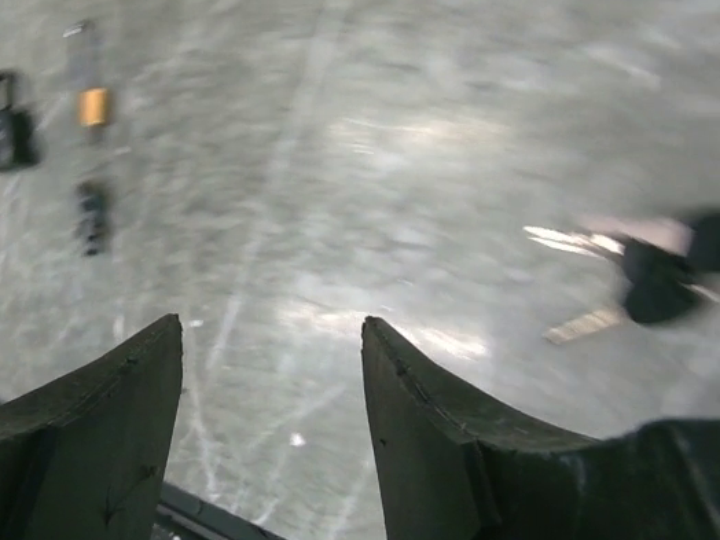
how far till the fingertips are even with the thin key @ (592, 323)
5.1 centimetres

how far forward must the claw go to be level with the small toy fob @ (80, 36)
32.3 centimetres

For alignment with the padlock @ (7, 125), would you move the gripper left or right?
Left

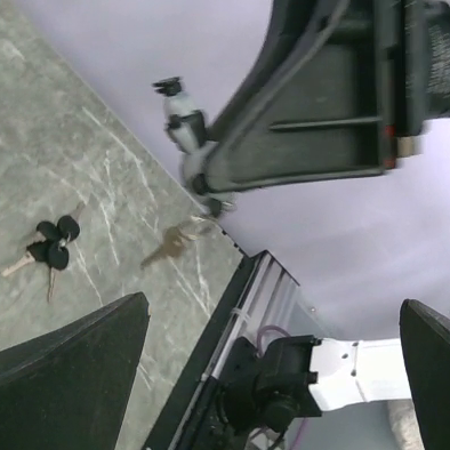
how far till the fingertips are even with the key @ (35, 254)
20.1 centimetres

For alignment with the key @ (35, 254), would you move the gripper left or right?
Left

